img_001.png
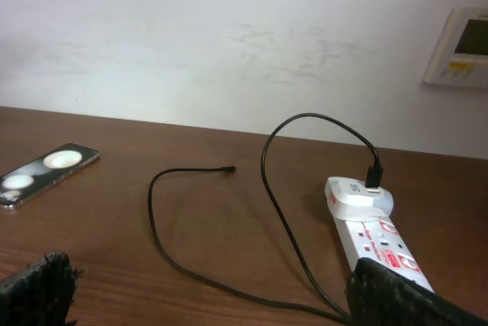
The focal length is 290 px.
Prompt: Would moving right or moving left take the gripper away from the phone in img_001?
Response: right

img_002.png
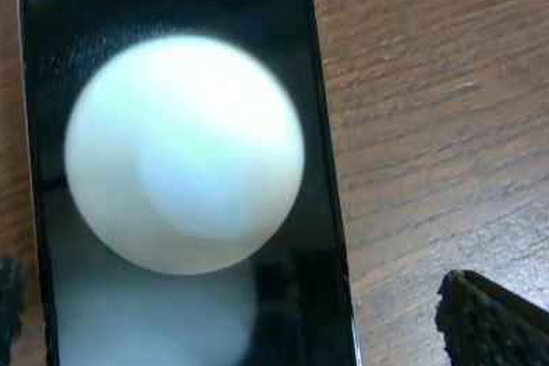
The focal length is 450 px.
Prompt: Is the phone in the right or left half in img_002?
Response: left

